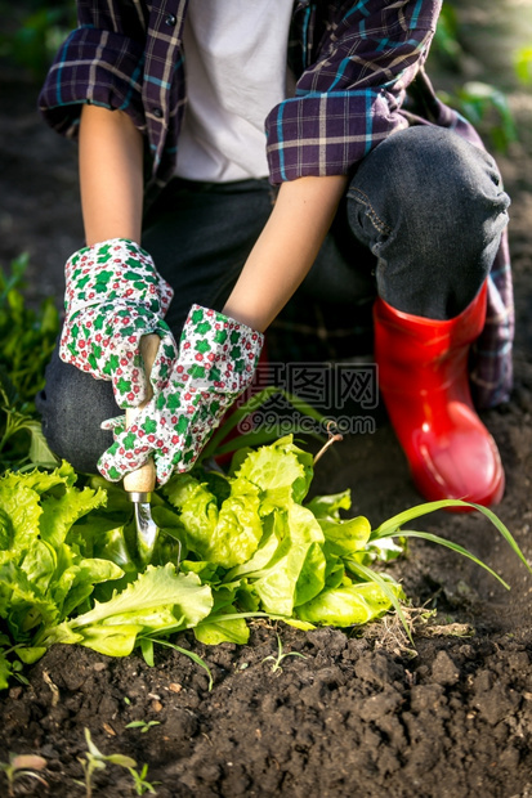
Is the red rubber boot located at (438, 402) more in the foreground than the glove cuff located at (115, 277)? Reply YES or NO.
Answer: NO
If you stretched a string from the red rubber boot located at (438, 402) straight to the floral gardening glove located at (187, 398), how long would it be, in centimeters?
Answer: Roughly 37.7 centimeters
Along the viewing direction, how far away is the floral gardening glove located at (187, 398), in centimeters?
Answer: Roughly 118.8 centimeters
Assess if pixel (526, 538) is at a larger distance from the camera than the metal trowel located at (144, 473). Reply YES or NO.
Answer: YES
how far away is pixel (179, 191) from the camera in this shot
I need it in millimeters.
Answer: Roughly 1538 millimeters
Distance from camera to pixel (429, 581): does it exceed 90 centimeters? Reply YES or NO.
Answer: YES
